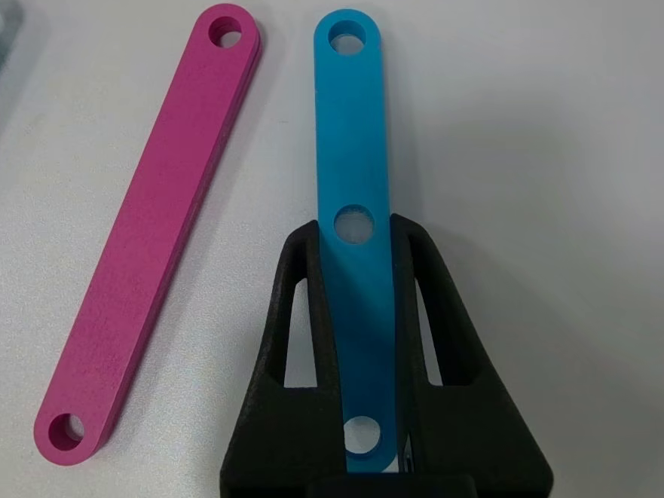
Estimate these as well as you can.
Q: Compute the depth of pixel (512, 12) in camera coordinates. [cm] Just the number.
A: 14.4
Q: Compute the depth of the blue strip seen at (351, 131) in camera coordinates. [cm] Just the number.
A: 12.9
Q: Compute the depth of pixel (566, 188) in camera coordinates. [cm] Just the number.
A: 13.7
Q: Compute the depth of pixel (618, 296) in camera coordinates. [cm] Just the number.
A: 13.3
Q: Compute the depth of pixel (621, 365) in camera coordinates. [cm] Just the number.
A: 13.0
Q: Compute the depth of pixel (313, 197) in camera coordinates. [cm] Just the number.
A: 13.6
